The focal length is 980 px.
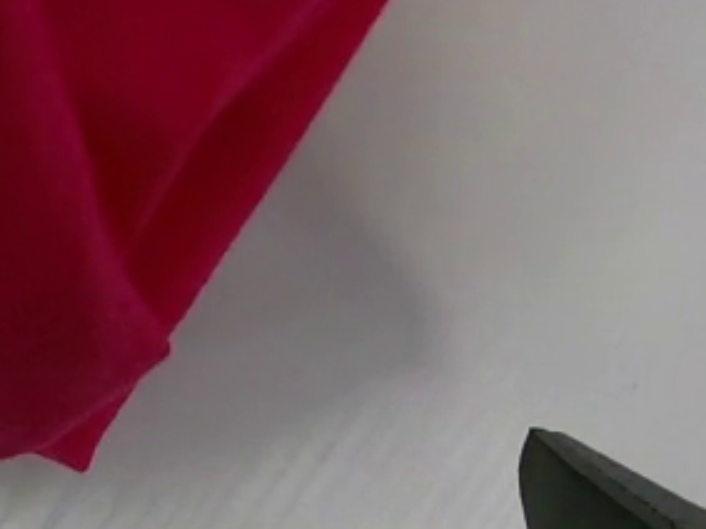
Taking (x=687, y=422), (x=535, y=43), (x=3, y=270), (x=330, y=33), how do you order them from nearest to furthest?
(x=3, y=270), (x=330, y=33), (x=535, y=43), (x=687, y=422)

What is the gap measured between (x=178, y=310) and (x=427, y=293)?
45 mm

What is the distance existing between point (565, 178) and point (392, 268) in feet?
0.115

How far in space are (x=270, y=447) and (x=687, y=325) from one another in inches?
3.33

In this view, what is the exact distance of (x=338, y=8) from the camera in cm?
14.9

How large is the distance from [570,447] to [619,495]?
0.85 inches

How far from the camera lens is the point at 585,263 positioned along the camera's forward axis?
18.2 centimetres

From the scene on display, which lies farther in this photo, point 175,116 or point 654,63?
point 654,63

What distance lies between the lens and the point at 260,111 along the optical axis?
0.147m

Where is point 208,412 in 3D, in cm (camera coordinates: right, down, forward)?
(-2.4, 2.5, 16.1)

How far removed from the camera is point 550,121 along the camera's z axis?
0.571 feet

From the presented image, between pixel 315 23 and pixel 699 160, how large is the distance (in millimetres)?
81

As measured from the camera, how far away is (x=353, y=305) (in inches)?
6.57

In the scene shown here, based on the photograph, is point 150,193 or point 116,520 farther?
point 116,520

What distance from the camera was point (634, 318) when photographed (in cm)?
18.9

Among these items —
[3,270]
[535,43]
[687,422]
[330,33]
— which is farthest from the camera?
[687,422]

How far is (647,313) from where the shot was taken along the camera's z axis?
190 millimetres

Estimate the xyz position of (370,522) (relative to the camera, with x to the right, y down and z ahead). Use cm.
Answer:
(0.3, 4.7, 17.7)

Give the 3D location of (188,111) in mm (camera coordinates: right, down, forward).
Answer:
(-23, -21, 136)

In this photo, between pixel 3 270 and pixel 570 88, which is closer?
pixel 3 270

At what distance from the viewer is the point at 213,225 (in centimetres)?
14.8

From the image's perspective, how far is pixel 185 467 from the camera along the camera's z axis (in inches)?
6.34

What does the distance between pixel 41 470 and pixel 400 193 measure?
2.93 inches
